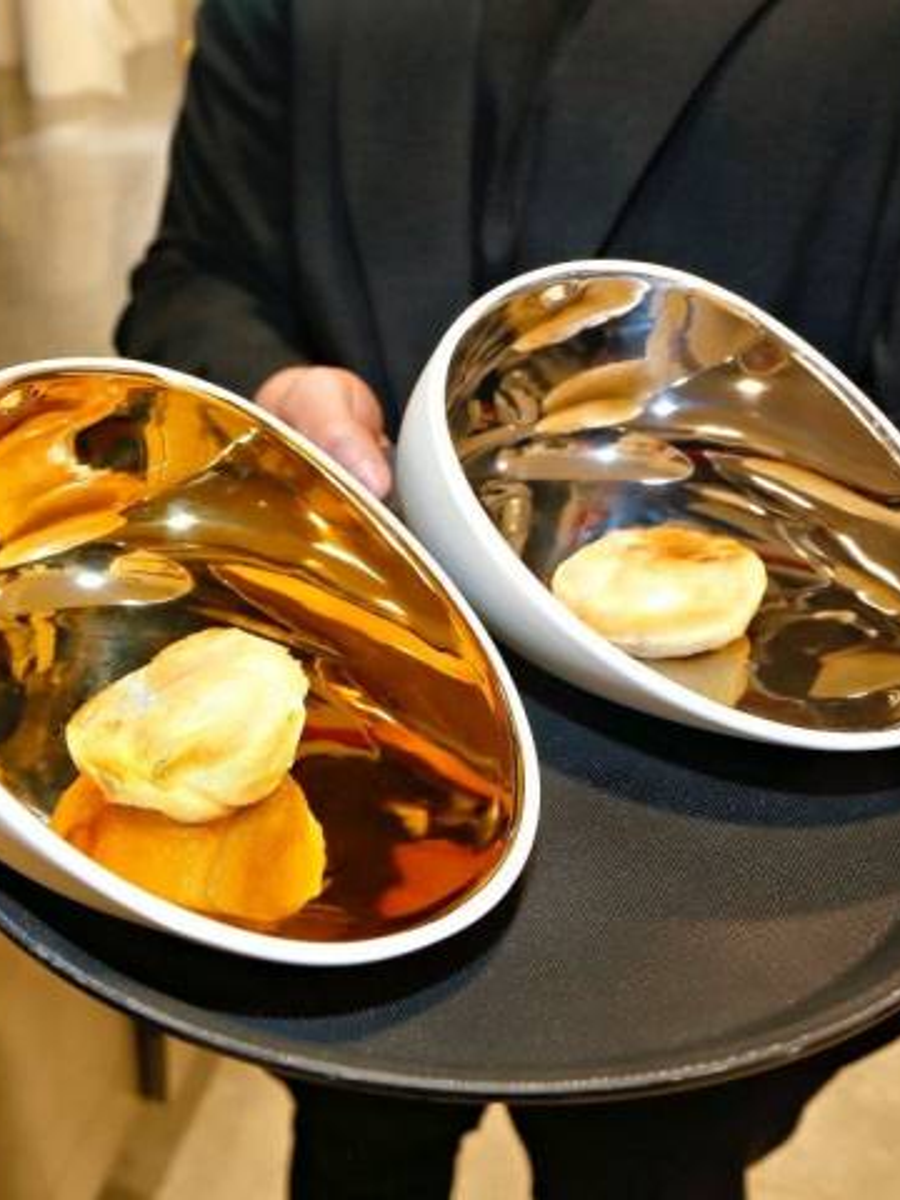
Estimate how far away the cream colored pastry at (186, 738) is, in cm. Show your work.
Edges: (64, 728), (304, 728)
Physical span ≈ 6.7 cm
Apparent span = 304 - 64 = 240 px
Focal length ≈ 1330 px
Distance = focal length · physical span / apparent span = 1330 · 6.7 / 240 = 37.1 cm
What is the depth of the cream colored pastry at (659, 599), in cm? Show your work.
Edges: (553, 595), (766, 565)
Physical span ≈ 6.9 cm
Apparent span = √((766 - 553)² + (595 - 565)²) = 215 px
Distance = focal length · physical span / apparent span = 1330 · 6.9 / 215 = 42.7 cm
